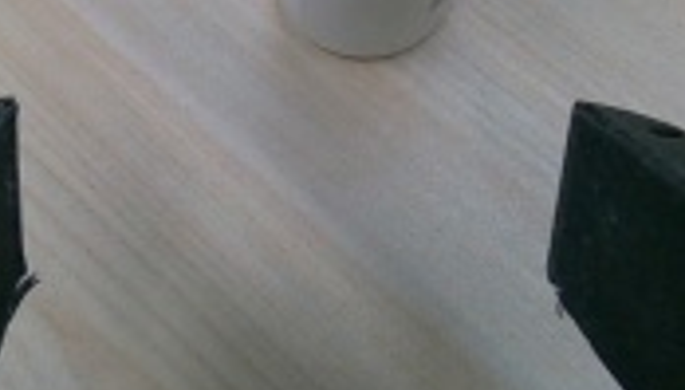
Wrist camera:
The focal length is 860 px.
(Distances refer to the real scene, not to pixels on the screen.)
Tell me the distance between the spot at <608, 1> and the spot at <643, 183>. -> Best guess: 8.0 cm.
Which of the spot at <643, 183> and the spot at <368, 139> is the camera farther from? -> The spot at <368, 139> is more distant.
I'm trying to tell which is farther from the camera, the spot at <64, 380> or the spot at <608, 1>. -> The spot at <608, 1> is the more distant one.
For this image, determine the depth of the spot at <588, 388>. -> It's about 13.7 cm away.
How much distance lies between the spot at <226, 388> and the spot at <588, 388>, point to point? -> About 5.3 cm.
Depth to the spot at <320, 41>, please. -> The depth is 14.6 cm.
How much distance lies between the spot at <64, 380> and the spot at <320, 41>, point to point? -> Around 6.9 cm.
is the spot at <226, 388> closer than 20 cm to the camera -> yes
